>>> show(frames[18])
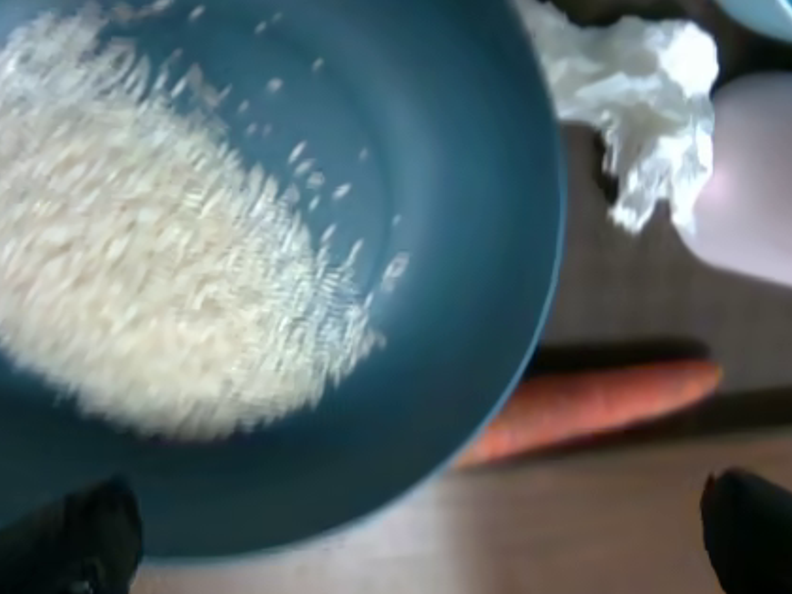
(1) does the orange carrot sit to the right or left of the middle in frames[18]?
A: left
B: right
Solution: B: right
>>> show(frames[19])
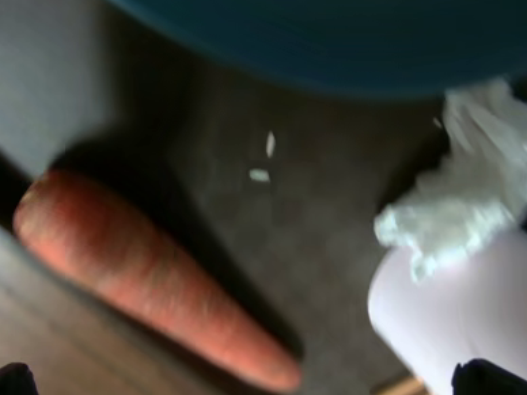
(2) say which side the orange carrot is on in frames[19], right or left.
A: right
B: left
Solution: B: left
